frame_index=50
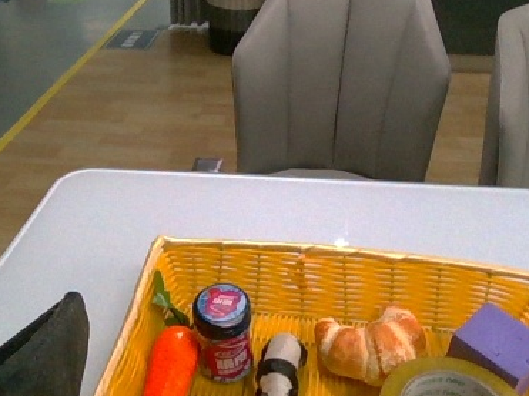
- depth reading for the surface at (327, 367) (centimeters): 48.9
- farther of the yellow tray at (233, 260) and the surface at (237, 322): yellow tray at (233, 260)
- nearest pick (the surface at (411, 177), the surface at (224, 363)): surface at (224, 363)
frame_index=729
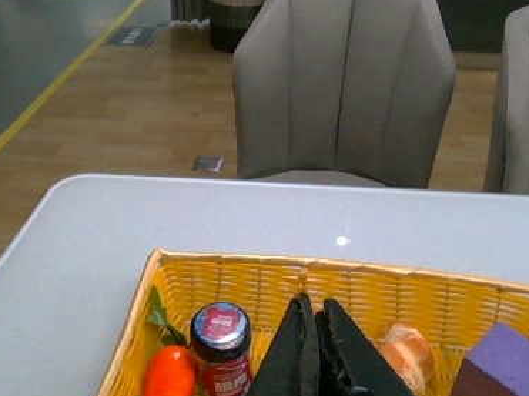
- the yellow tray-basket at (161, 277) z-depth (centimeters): 52.2
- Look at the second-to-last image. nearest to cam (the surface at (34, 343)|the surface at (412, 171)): surface at (34, 343)
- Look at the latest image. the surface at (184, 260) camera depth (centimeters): 52.9
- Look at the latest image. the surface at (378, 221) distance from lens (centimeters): 72.4
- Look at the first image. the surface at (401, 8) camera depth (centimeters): 102.2
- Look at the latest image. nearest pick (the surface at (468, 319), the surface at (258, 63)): surface at (468, 319)
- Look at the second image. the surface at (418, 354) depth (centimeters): 46.0
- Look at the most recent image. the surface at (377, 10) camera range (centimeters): 100.5
